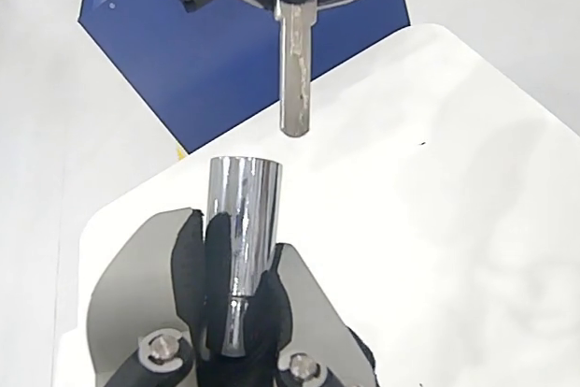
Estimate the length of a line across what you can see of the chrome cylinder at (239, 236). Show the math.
Actual size ≈ 5.1 cm
Edges: (230, 355), (246, 157)
Apparent size = sqrt((246 - 230)^2 + (355 - 157)^2) = 199 px
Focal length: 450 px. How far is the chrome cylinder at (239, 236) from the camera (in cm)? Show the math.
Distance from the camera = focal length * actual size / apparent size = 450 * 5.1 / 199 = 11.5 cm
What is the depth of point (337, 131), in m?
0.554
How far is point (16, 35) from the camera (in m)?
3.885
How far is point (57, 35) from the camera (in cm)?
329.9
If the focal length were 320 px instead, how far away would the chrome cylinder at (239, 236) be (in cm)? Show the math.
Distance from the camera = focal length * actual size / apparent size = 320 * 5.1 / 199 = 8.2 cm
